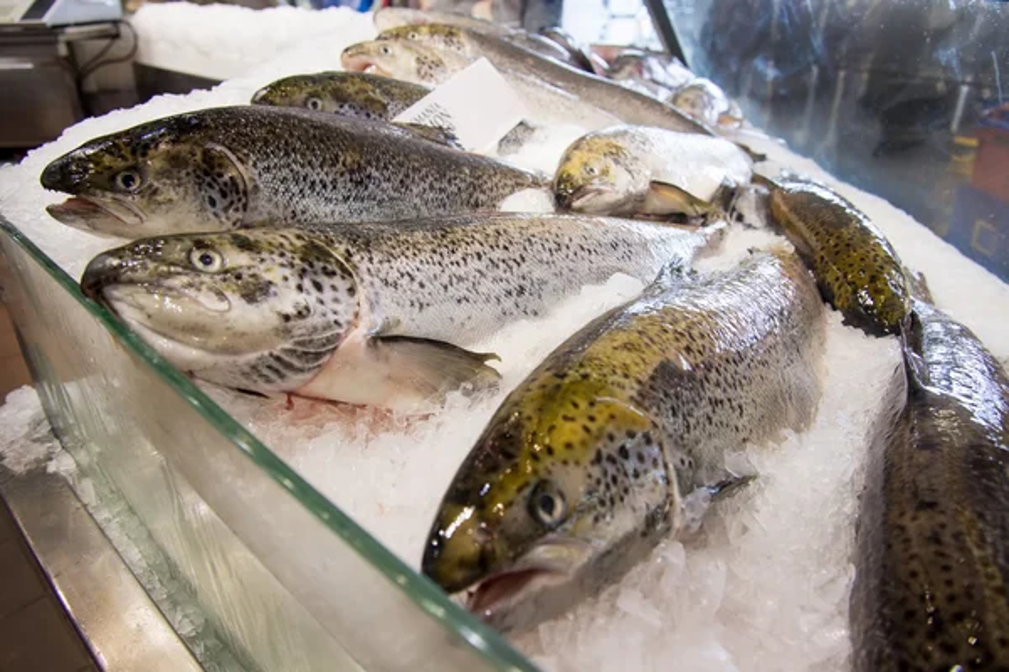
Distance of the point at column 547, row 279 from the lens? Tell me briefly.
About 58.9 cm from the camera.
camera to the white paper label at column 470, row 108 distance pls
Tell me briefly.
86.0 cm or so.
Compute the depth of the point at column 253, row 133 in camera coordinates. Tell me briefly.
Around 59.2 cm.
Would the point at column 952, row 141 be more than 40 cm from the camera in this shot?
Yes
Are the camera and the point at column 789, row 540 more than 63 cm apart?
No
In three-dimensional space, how far apart are the white paper label at column 470, row 108 and the point at column 253, row 133? Tell me briefly.
approx 30.7 cm
Judging from the image, how far is the point at column 547, row 279 from the point at column 789, row 540? Tell me briefly.
Best guess: 22.6 cm.
